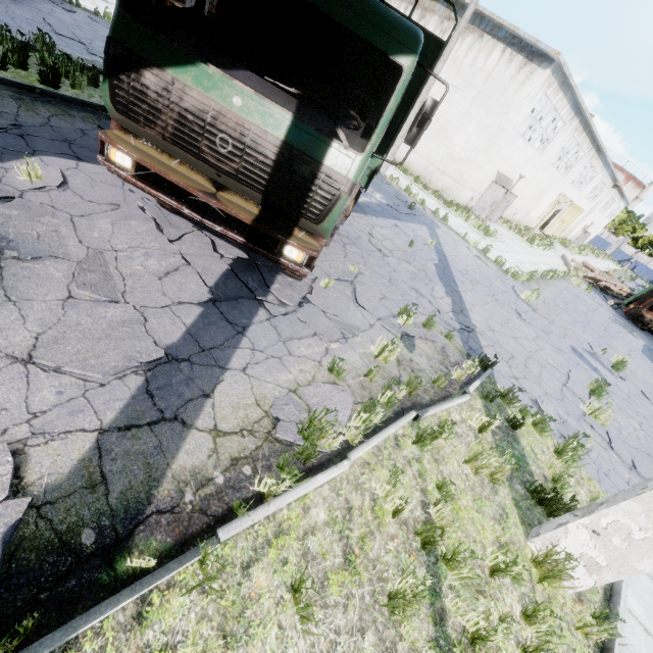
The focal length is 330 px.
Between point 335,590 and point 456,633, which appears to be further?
point 456,633

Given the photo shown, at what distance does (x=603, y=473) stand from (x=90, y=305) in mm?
8543

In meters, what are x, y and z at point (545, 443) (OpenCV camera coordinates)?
(3.90, 2.08, 5.82)

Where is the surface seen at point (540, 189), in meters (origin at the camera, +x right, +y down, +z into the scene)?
(17.71, -11.37, 27.05)

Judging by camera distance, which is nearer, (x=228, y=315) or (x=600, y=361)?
(x=228, y=315)

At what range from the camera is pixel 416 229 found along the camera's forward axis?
1266cm

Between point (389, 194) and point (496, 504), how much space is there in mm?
13610

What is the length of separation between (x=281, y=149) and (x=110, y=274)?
8.51ft

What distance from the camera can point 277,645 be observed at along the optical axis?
91.4 inches

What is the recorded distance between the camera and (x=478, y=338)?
7797mm

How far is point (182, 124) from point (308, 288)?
311 centimetres

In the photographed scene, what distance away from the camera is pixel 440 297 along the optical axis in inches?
335

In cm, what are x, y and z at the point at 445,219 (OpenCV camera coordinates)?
(575, -516, 1580)

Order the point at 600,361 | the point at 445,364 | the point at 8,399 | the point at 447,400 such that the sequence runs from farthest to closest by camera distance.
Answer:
1. the point at 600,361
2. the point at 445,364
3. the point at 447,400
4. the point at 8,399

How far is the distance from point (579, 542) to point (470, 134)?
70.8 ft

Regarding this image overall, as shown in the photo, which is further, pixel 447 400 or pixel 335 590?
pixel 447 400

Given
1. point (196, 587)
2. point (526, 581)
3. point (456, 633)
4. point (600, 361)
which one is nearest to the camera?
point (196, 587)

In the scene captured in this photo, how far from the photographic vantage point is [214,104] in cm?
338

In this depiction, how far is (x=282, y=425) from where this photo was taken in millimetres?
3531

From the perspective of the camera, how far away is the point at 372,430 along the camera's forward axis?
419 cm

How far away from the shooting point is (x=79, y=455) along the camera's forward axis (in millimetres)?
2594

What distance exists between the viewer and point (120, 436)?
283 centimetres

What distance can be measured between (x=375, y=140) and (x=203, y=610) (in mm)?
4361
